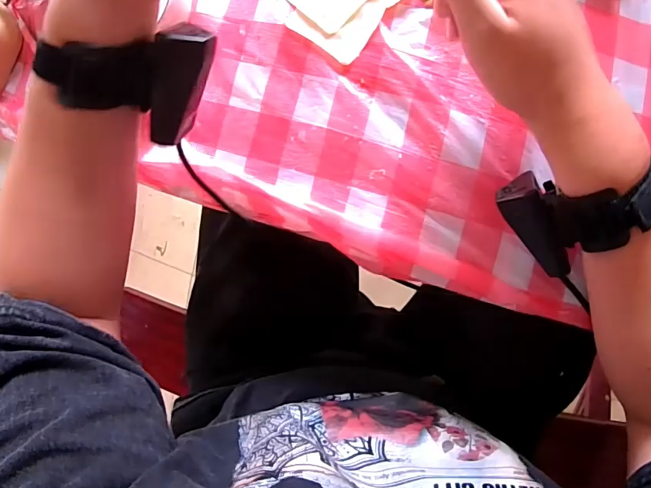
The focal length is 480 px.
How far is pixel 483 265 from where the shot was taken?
337mm

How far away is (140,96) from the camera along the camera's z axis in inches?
9.81

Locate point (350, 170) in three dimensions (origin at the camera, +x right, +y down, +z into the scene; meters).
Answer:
(0.019, -0.056, 0.357)

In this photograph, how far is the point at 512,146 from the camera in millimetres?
320

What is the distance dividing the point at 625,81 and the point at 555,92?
5.26 inches

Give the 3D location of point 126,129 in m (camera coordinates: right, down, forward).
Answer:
(-0.124, -0.068, 0.271)

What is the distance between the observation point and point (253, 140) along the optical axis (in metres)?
0.37

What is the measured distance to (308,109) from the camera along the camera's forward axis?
0.36 m

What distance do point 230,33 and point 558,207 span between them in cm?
29.5

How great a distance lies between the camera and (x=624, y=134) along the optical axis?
0.22 meters

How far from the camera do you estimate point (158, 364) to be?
712mm

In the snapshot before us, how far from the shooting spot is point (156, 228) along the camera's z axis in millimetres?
1205

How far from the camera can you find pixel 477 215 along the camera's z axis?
0.34 metres

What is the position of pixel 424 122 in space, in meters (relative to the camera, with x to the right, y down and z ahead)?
(0.072, -0.089, 0.336)
